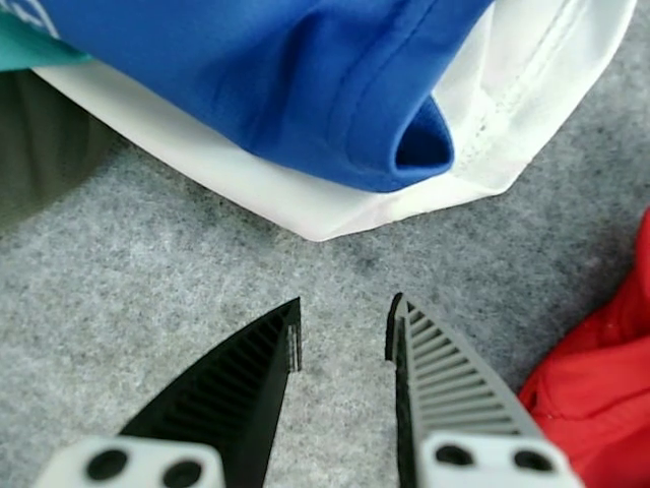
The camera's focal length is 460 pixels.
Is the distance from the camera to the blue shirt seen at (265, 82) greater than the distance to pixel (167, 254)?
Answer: nope
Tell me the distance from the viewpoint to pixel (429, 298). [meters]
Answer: 0.136m
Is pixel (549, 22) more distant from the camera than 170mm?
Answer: nope
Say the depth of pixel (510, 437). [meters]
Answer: 0.077m
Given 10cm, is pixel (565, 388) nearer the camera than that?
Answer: nope
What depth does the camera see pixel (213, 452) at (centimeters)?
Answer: 7.4cm
